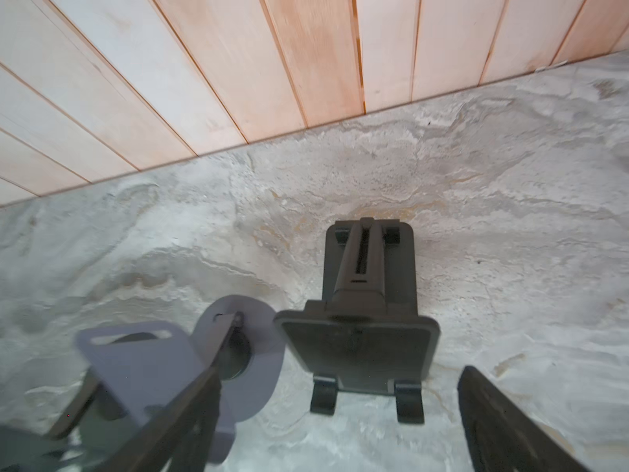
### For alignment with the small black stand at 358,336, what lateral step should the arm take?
right 0.6 cm

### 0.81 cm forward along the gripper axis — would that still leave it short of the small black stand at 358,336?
yes

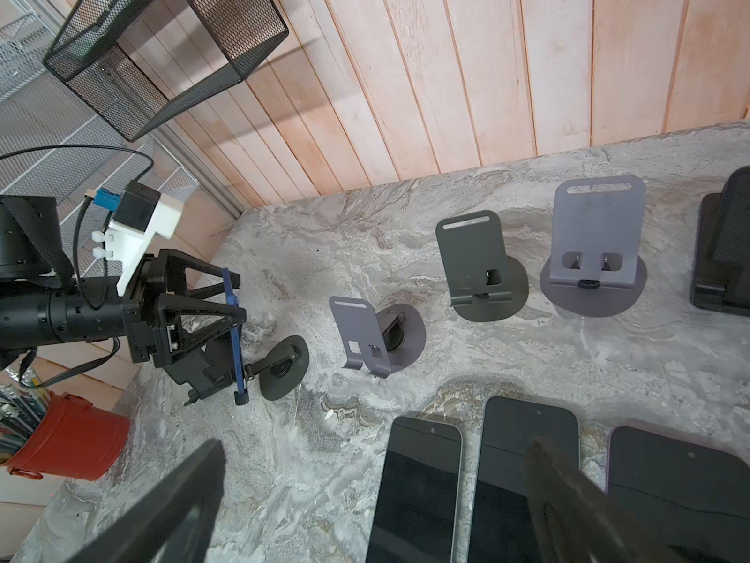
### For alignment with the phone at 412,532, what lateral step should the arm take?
right 2.8 cm

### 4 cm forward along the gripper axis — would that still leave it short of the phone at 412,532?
yes

